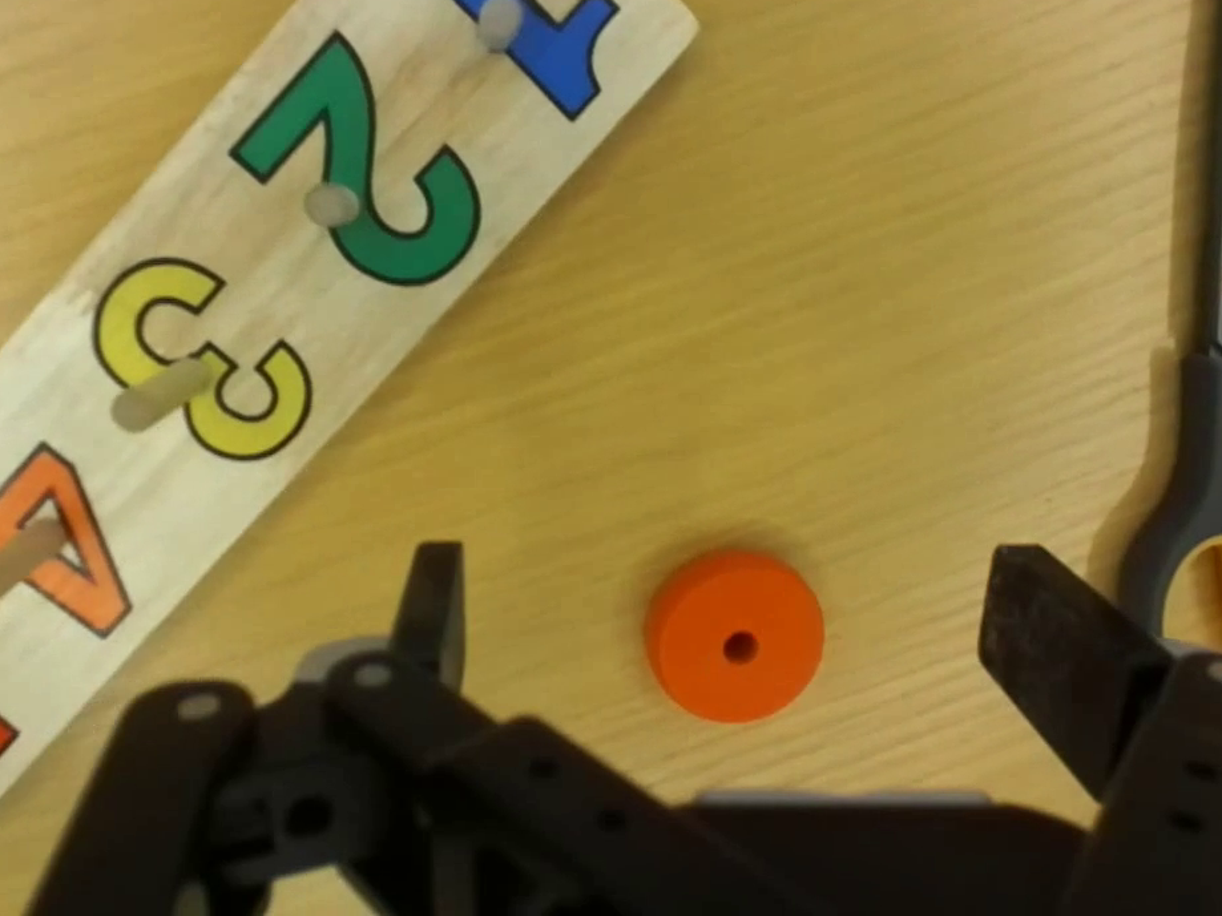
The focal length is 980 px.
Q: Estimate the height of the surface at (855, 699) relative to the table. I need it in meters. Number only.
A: 0.000
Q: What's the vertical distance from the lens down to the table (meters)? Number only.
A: 0.192
